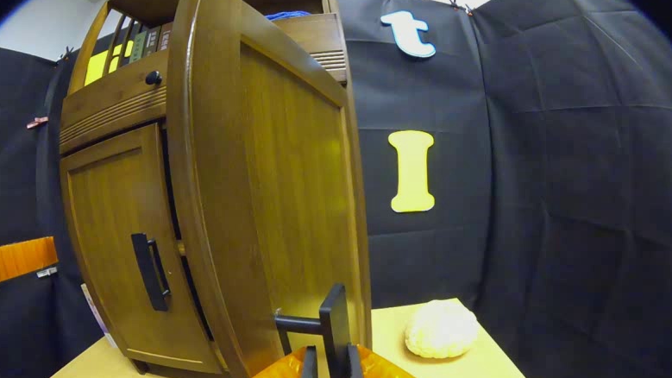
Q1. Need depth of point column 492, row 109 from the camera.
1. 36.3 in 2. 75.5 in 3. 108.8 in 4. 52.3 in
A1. 1

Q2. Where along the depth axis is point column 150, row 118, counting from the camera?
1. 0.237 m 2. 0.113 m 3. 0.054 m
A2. 1

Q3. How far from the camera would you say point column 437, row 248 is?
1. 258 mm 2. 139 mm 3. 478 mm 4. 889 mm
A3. 4

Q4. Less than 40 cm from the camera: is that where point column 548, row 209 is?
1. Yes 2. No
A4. 2

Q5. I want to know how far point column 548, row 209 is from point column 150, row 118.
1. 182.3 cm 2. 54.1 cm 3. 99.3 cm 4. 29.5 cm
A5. 3

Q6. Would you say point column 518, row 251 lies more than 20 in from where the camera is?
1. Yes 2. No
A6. 1

